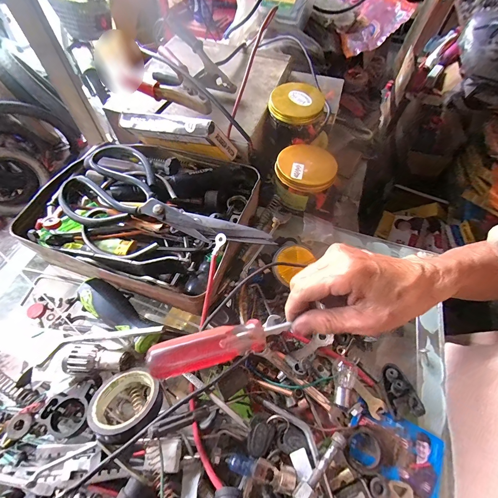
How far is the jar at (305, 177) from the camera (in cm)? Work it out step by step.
Endpoints: (302, 143), (302, 211)
Real size ≈ 9.9 cm
Size in the image = 211 - 143 = 68 px
Focal length ≈ 260 px
Depth = focal length × real size / size in the image = 260 × 9.9 / 68 = 37.9 cm
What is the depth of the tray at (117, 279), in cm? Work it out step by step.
Endpoints: (10, 222), (248, 222)
Real size ≈ 29.4 cm
Size in the image = 248 - 10 = 238 px
Depth = focal length × real size / size in the image = 260 × 29.4 / 238 = 32.1 cm
